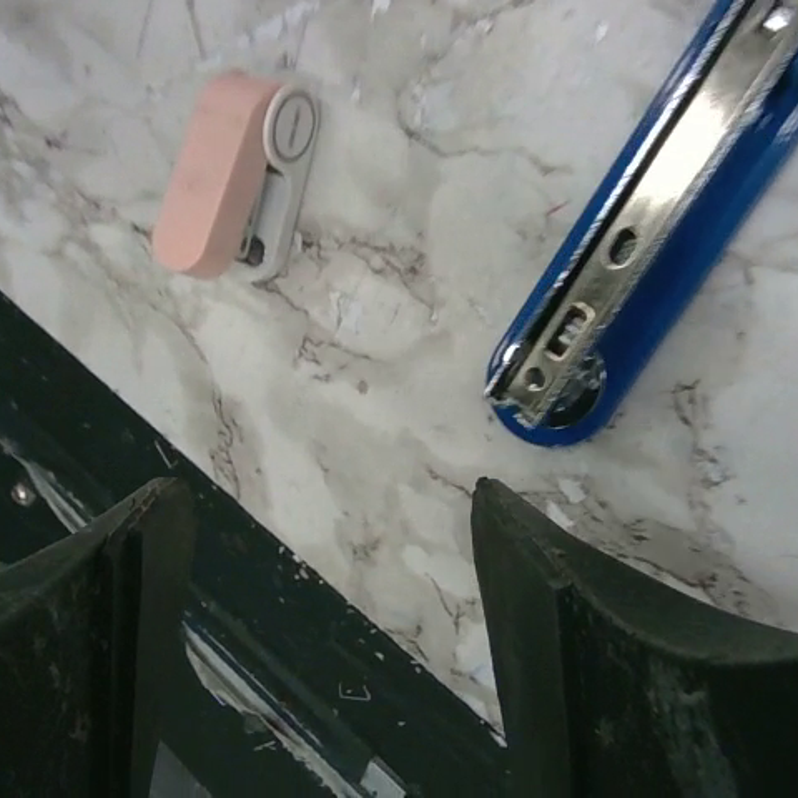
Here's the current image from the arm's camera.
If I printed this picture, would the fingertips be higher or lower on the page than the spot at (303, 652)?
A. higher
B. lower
A
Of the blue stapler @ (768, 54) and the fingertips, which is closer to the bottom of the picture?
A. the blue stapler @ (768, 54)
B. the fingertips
B
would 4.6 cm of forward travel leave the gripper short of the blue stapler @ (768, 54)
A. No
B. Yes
B
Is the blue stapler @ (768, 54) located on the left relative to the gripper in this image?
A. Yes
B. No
B
